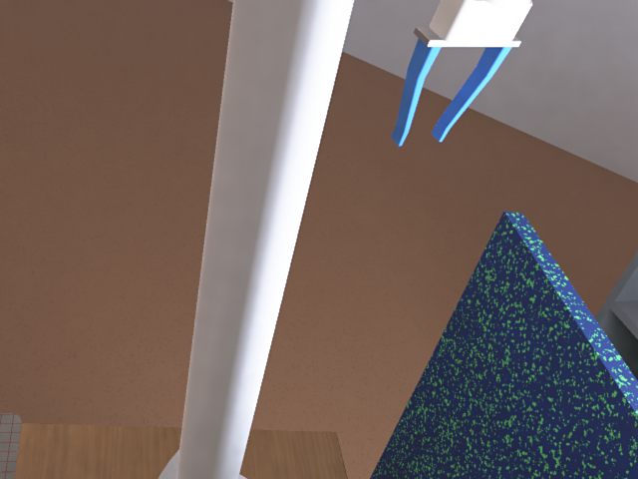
Prompt: Is point (280, 359) at a shallower depth than point (230, 247)? Write 1 for yes and 0 for no.
Response: 0

Prompt: Is point (431, 233) at a shallower depth than point (516, 330)? Write 1 for yes and 0 for no.
Response: 0

Prompt: Is point (484, 62) at a shallower depth than point (435, 344)? Write 1 for yes and 0 for no.
Response: 1

